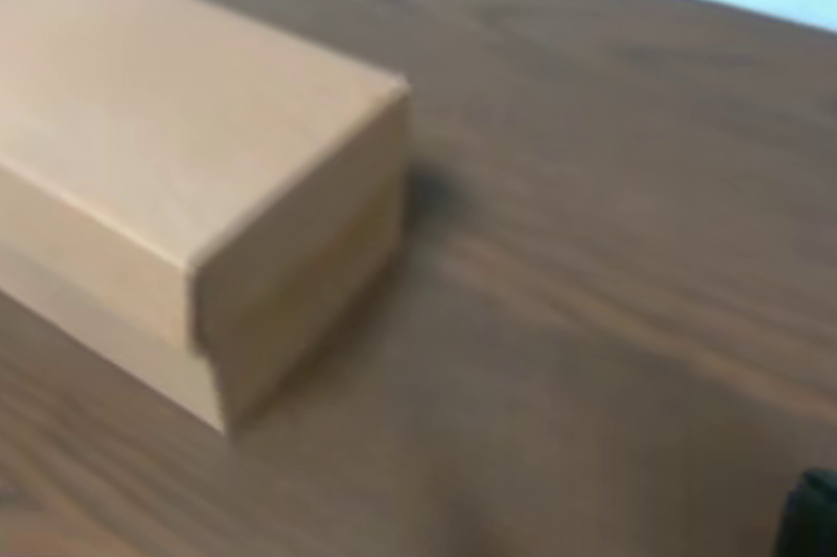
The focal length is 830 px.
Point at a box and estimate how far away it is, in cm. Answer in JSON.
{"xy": [141, 151], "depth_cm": 29.8}
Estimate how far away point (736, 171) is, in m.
0.462
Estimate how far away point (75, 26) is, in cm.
35.9
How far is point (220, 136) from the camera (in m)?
0.306
